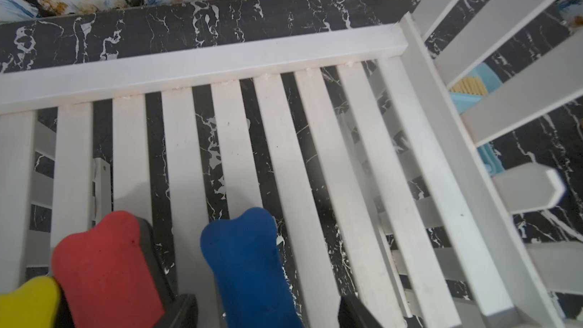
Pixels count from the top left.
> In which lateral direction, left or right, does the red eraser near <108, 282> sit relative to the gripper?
Left.
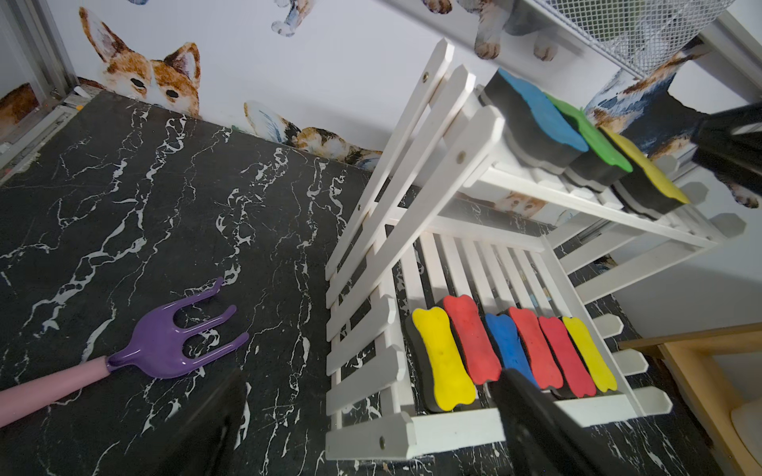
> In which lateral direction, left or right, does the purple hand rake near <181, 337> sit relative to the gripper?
Left.
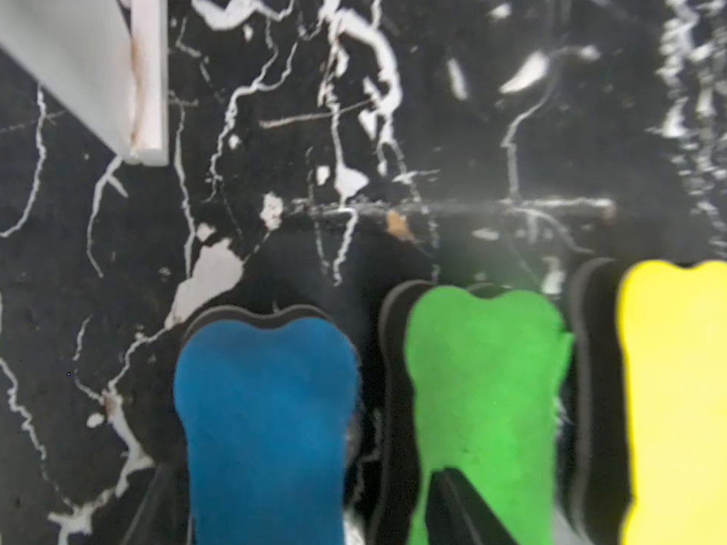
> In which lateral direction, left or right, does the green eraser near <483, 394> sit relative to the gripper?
Right.
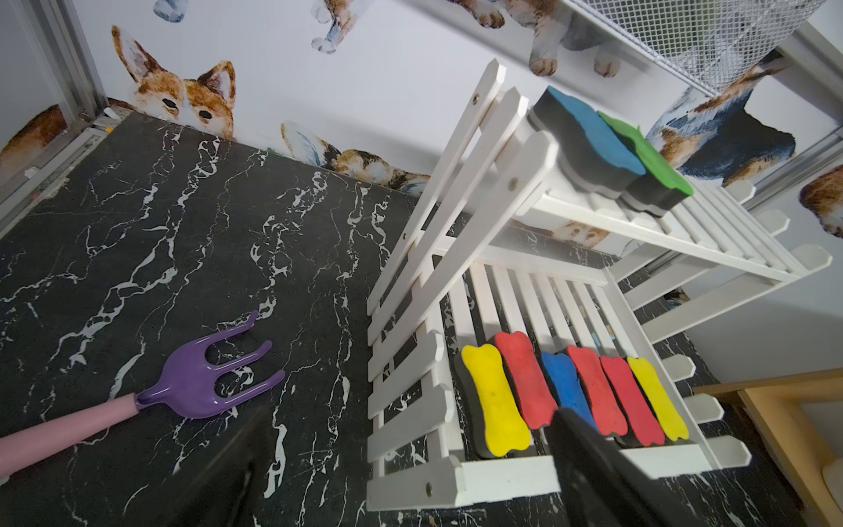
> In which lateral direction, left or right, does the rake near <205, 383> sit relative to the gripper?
Left.
